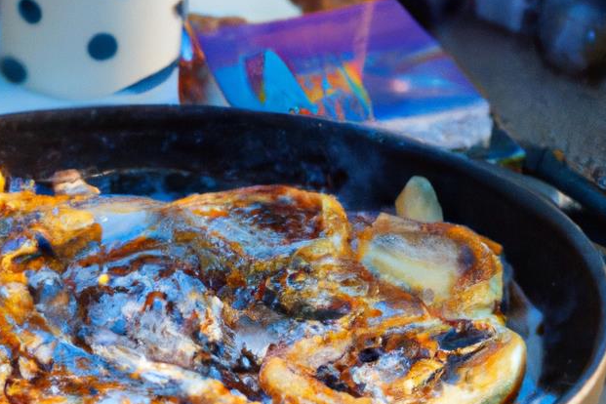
I want to know how far point (x=398, y=265) is from the camera.
A: 0.603 meters
B: 0.396 meters
A
Estimate depth: the blue book cover seen at (x=348, y=72).
A: 0.738 meters
B: 1.556 meters
C: 3.283 meters
A
Estimate the distance from the camera to point (x=22, y=60).
A: 0.294 meters
B: 0.474 meters
C: 0.762 meters
D: 0.183 meters
C
Report the depth value at point (x=22, y=228).
A: 1.332 meters
B: 2.881 meters
C: 0.616 meters
C
Checking: how far is point (x=61, y=394) from my camera right now?
A: 0.300 meters
B: 1.016 meters
C: 0.552 meters
D: 0.163 meters
C
